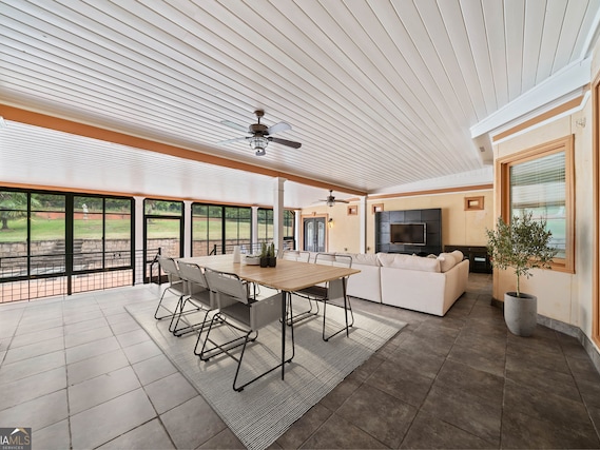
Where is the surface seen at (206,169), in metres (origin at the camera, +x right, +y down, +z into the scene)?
(-1.86, -1.12, 4.78)

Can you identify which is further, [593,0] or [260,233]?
[260,233]

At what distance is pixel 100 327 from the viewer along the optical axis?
10.5 feet

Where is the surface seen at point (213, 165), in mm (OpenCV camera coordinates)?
(-1557, -1070, 4338)

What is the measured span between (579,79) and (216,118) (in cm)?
384

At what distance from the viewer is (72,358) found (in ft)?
7.93

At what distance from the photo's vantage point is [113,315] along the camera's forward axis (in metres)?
3.63

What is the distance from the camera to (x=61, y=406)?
177cm

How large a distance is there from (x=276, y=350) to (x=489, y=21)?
338 centimetres

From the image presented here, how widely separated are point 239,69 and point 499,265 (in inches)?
149

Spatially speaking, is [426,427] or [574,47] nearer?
[426,427]

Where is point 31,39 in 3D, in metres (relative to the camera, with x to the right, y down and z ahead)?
(-1.94, -1.34, 1.74)

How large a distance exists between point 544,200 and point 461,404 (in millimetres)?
2929

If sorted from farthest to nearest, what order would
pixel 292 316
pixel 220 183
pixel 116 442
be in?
pixel 220 183
pixel 292 316
pixel 116 442

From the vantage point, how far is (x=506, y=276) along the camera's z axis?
3.52 meters

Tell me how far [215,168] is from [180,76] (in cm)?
256

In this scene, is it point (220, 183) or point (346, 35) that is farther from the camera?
point (220, 183)

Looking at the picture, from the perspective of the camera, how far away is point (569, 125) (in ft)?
8.92

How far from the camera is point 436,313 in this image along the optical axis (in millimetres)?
3439

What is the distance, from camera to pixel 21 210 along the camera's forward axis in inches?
229

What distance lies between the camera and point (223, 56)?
197 cm

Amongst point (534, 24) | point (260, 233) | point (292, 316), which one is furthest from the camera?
point (260, 233)

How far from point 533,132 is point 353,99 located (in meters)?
2.51
